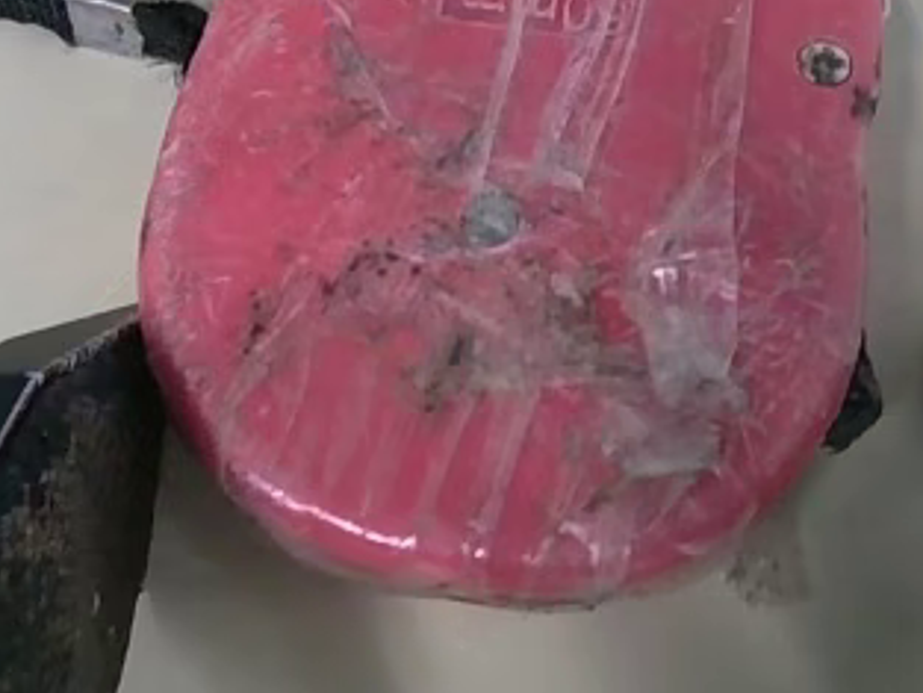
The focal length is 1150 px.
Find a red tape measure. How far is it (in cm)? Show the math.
Pixel: (508, 258)
Edge pixels: (143, 238), (861, 285)
Span in the image = sqrt((861 - 143)^2 + (285 - 238)^2) = 720 px
Physical span ≈ 5.6 cm
Depth = focal length * physical span / span in the image = 1150 * 5.6 / 720 = 8.9 cm
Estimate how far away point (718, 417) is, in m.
0.081
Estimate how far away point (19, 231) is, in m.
0.111
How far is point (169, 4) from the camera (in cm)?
11.4
